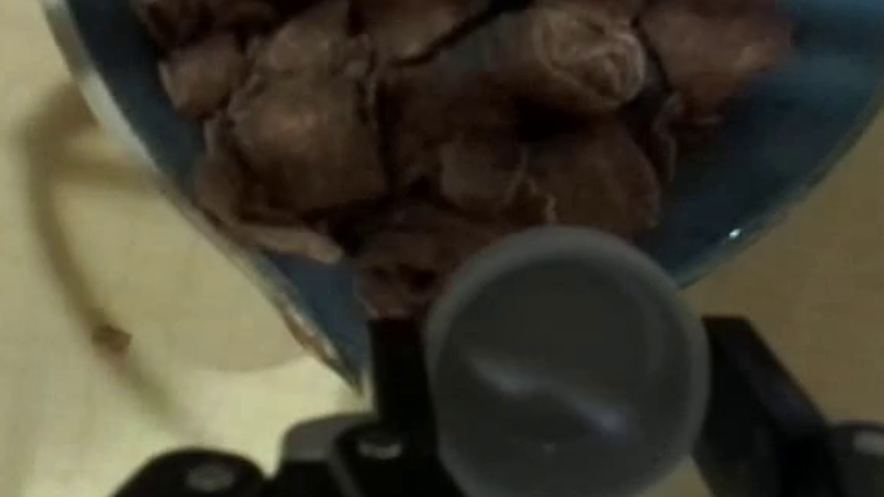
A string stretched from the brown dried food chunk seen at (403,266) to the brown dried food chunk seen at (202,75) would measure 48 mm.
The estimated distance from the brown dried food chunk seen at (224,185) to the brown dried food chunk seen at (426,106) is 45 mm.
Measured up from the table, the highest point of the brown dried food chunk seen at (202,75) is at 27 mm.
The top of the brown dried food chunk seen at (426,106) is 28 mm above the table.
